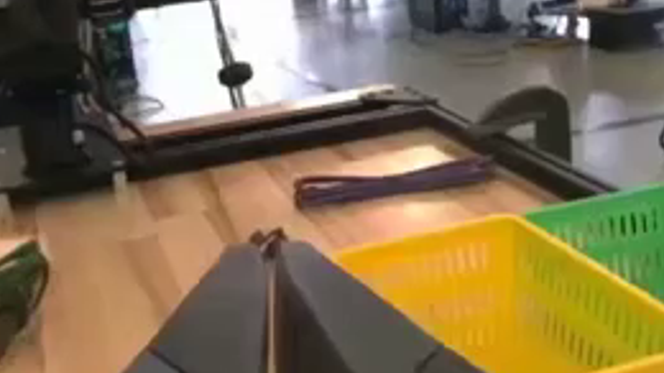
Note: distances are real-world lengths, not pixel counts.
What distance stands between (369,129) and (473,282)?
0.37m

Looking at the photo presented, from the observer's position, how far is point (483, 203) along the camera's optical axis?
65.6 cm

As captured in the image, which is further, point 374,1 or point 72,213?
point 374,1

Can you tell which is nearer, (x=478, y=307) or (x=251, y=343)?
(x=251, y=343)

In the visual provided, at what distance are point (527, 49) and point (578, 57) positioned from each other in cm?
29.5

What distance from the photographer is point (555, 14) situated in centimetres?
473.1

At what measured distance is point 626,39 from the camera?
4518mm

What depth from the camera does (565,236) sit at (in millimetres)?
501

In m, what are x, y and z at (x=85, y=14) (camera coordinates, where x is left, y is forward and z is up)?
(0.175, 0.562, 0.122)

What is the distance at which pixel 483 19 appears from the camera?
16.437 feet

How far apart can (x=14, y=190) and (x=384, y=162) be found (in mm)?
328

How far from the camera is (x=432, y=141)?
0.80 m

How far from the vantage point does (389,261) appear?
463 mm

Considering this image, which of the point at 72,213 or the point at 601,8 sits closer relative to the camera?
the point at 72,213

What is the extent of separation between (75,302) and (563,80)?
374.9 cm

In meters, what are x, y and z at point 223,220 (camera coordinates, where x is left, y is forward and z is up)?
(0.088, 0.656, -0.027)

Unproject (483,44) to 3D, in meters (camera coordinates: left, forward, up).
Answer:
(-0.813, 4.731, 0.789)

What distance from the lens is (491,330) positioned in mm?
477

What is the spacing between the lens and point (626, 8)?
4.51 m

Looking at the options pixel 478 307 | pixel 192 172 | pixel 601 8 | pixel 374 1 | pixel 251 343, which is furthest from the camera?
pixel 374 1

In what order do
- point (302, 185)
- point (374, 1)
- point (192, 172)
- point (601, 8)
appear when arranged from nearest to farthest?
1. point (302, 185)
2. point (192, 172)
3. point (601, 8)
4. point (374, 1)

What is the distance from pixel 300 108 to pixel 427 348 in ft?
2.66

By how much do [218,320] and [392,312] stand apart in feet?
0.06
